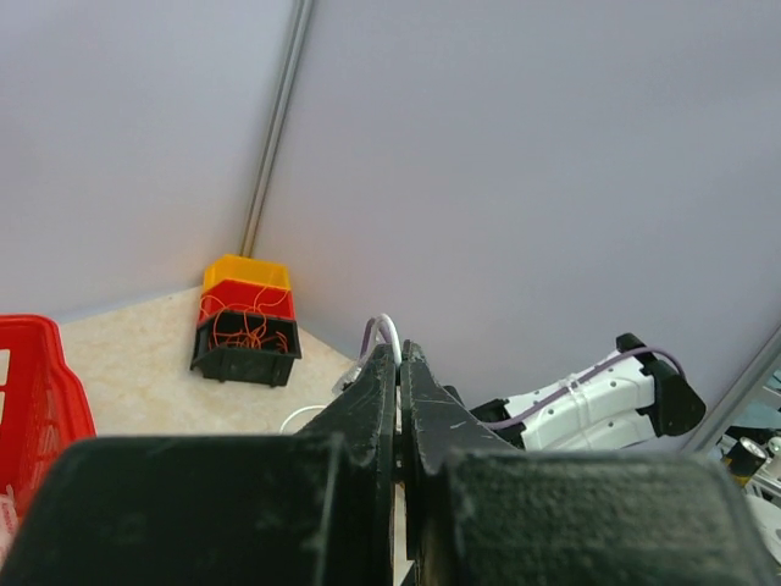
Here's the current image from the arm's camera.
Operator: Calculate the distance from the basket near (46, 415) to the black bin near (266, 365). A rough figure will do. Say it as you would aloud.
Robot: forty-two centimetres
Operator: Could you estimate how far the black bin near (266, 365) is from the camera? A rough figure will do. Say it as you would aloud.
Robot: eighty-five centimetres
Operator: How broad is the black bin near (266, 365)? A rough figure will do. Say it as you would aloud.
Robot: thirteen centimetres
